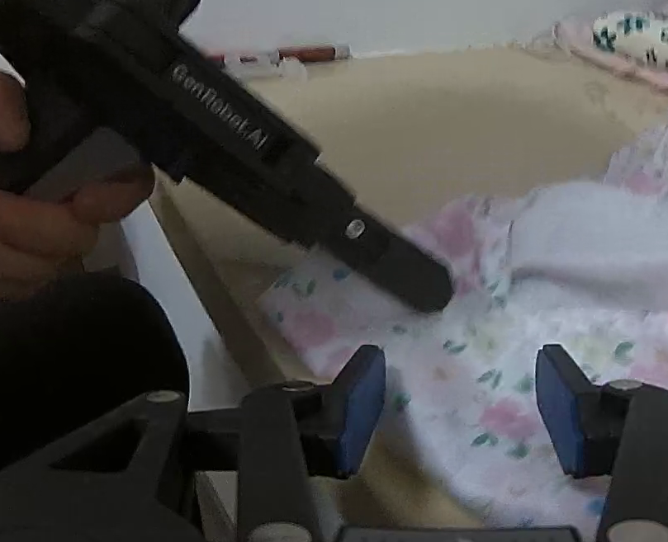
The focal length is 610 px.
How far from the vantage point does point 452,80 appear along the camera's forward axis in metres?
0.52

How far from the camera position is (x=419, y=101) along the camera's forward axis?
45.9cm

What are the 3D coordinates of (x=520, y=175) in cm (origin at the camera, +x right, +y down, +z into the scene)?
(10.7, -5.5, 34.1)

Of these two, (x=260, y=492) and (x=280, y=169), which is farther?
(x=280, y=169)

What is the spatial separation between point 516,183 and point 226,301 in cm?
17.8

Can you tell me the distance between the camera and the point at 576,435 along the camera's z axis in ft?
0.31

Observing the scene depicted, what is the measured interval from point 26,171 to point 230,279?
0.10 metres

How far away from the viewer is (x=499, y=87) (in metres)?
0.50

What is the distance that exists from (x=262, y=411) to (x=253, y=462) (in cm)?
1.6

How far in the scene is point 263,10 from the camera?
1.692ft

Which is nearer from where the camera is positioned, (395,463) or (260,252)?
(395,463)

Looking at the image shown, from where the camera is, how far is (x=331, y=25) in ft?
1.81

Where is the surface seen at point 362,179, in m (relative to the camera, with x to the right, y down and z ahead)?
(0.015, -0.050, 0.338)

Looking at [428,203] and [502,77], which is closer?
[428,203]

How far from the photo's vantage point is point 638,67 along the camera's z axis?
0.54 metres

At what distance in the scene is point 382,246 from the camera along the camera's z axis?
0.594ft

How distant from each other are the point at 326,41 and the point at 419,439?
485 millimetres
